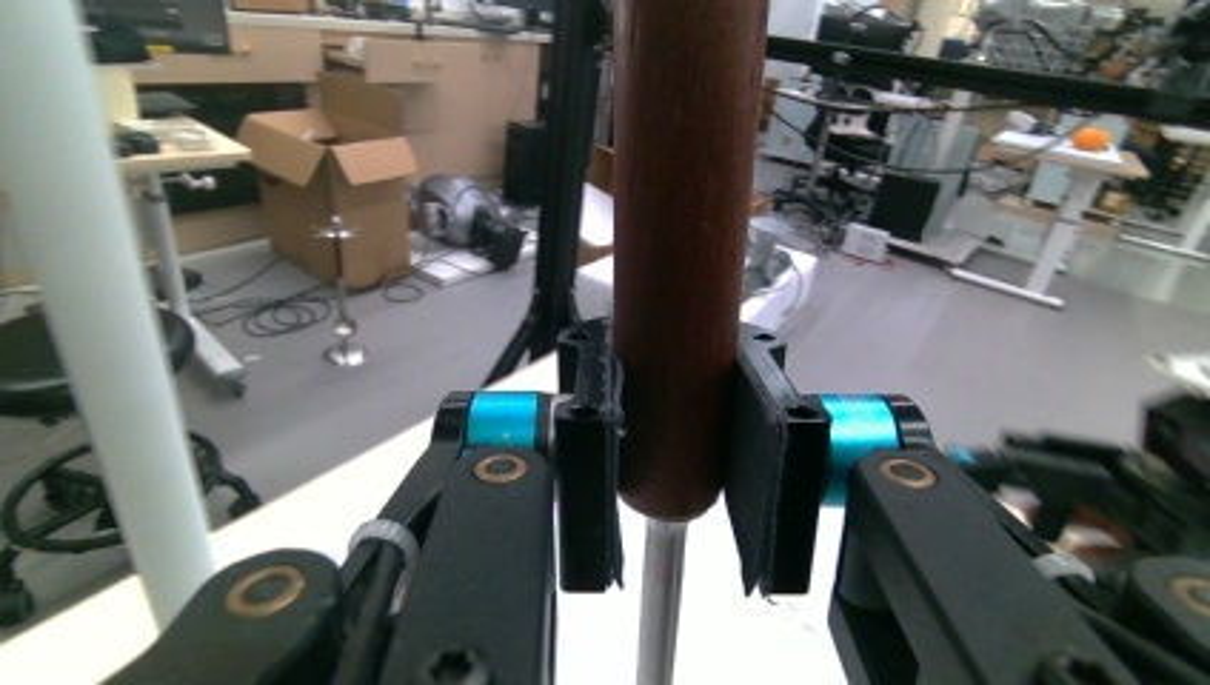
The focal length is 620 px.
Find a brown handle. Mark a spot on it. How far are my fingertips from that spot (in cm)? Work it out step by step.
Where the fingertips would meet: at (658, 383), depth ≈ 11.4 cm
Brown handle: at (686, 41), depth ≈ 7.7 cm
Ahead = object depth − fingertip depth = 7.7 − 11.4 = -3.7 cm
Right of the fingertips ≈ 0.1 cm
Down from the fingertips ≈ -4.5 cm
Distance = √(ahead² + right² + down²) = √((-3.7)² + 0.1² + (-4.5)²) = 5.8 cm
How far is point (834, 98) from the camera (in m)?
3.573
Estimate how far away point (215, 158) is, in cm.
132.9
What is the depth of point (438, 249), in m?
2.533
